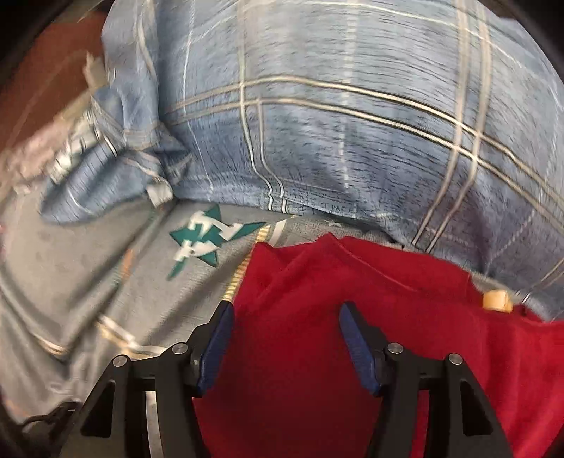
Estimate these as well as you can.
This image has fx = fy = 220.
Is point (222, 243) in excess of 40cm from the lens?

no

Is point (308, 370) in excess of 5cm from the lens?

yes

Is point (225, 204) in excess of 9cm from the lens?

yes

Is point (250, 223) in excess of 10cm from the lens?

yes

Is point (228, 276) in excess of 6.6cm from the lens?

yes

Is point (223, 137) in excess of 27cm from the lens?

no

